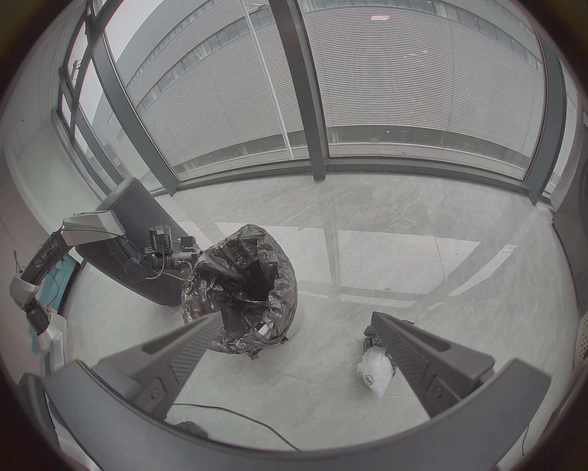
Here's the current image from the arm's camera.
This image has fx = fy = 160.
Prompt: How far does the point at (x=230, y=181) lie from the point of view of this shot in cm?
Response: 111.8 cm

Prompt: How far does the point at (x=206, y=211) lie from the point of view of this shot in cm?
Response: 93.7 cm

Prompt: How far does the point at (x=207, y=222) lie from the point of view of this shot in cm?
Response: 85.1 cm

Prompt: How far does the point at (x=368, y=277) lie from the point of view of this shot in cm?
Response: 44.8 cm

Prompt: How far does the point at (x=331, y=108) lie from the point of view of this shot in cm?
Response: 64.0 cm

